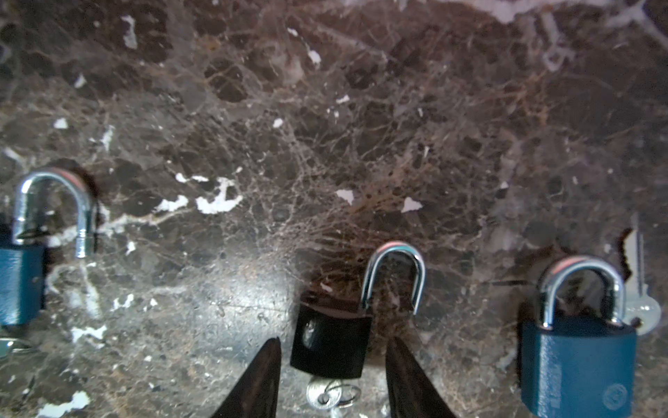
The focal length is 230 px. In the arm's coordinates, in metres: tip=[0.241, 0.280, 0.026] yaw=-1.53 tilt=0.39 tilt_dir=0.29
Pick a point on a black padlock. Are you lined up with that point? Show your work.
Black padlock: at (331, 344)
Going straight down, the gripper lands at: (328, 348)
Gap right in the picture: about 0.001 m
Gap up in the picture: about 0.002 m
Picture right, in the arm's axes = (cos(yaw), sin(yaw)) = (cos(-1.53), sin(-1.53)) = (0.041, -0.999)
Picture up, in the arm's axes = (-sin(yaw), cos(yaw)) = (0.999, 0.041)
Move = gap right * picture right + gap up * picture up = 0.001 * (0.041, -0.999) + 0.002 * (0.999, 0.041) = (0.002, -0.001) m
Target = tip + move = (0.241, 0.280) + (0.002, -0.001) = (0.243, 0.279) m
Distance to move = sqrt(0.002^2 + (-0.001)^2) = 0.002 m
Lined up (within 0.02 m)? 0.002 < 0.02, so yes
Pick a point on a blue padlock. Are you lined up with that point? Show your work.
Blue padlock: at (578, 365)
Going straight down, the gripper lands at: (328, 348)
Gap right in the picture: about 0.096 m
Gap up in the picture: about -0.003 m
Picture right, in the arm's axes = (cos(yaw), sin(yaw)) = (cos(-1.53), sin(-1.53)) = (0.041, -0.999)
Picture up, in the arm's axes = (-sin(yaw), cos(yaw)) = (0.999, 0.041)
Move = gap right * picture right + gap up * picture up = 0.096 * (0.041, -0.999) + (-0.003) * (0.999, 0.041) = (0.001, -0.096) m
Target = tip + move = (0.241, 0.280) + (0.001, -0.096) = (0.242, 0.184) m
Distance to move = sqrt(0.001^2 + (-0.096)^2) = 0.096 m
Lined up (within 0.02 m)? 0.096 >= 0.02, so no
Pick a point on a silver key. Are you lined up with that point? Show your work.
Silver key: at (327, 394)
Going straight down, the gripper lands at: (328, 348)
Gap right in the picture: about -0.002 m
Gap up in the picture: about -0.030 m
Picture right, in the arm's axes = (cos(yaw), sin(yaw)) = (cos(-1.53), sin(-1.53)) = (0.041, -0.999)
Picture up, in the arm's axes = (-sin(yaw), cos(yaw)) = (0.999, 0.041)
Move = gap right * picture right + gap up * picture up = -0.002 * (0.041, -0.999) + (-0.030) * (0.999, 0.041) = (-0.030, 0.001) m
Target = tip + move = (0.241, 0.280) + (-0.030, 0.001) = (0.211, 0.281) m
Distance to move = sqrt((-0.030)^2 + 0.001^2) = 0.030 m
Lined up (within 0.02 m)? 0.030 >= 0.02, so no
